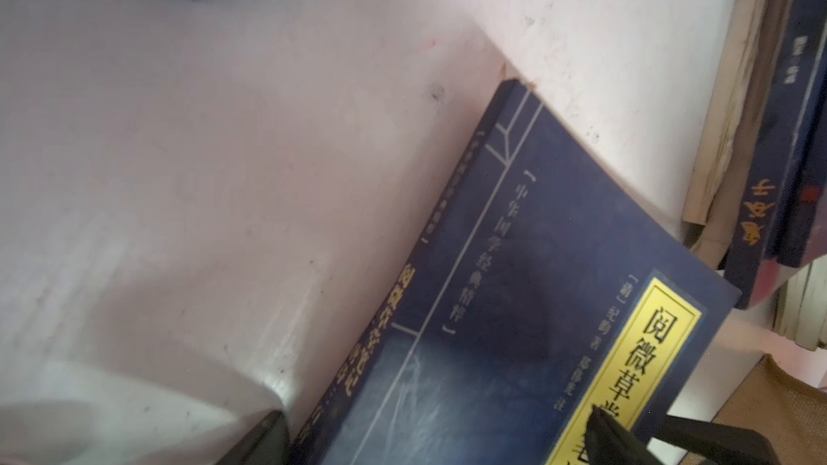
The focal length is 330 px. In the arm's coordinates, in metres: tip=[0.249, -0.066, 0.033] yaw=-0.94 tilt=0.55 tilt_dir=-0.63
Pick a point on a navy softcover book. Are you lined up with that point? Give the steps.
Navy softcover book: pixel (551, 310)
Where the gripper would land: (435, 430)
Offset right in the image ~ 0.040 m
Offset up in the image ~ 0.026 m
Image right, in the arm's axes = (cos(yaw), sin(yaw)) = (cos(-0.94), sin(-0.94)) = (0.590, -0.808)
Image up, in the arm's axes = (-sin(yaw), cos(yaw)) = (0.808, 0.590)
Move = offset right * image right + offset up * image up = 0.040 * (0.590, -0.808) + 0.026 * (0.808, 0.590) = (0.045, -0.017) m
Goal = tip + move = (0.249, -0.066) + (0.045, -0.017) = (0.294, -0.083) m
Length of the move = sqrt(0.045**2 + (-0.017)**2) = 0.048 m
Lined up (within 0.02 m)? 0.048 >= 0.02, so no
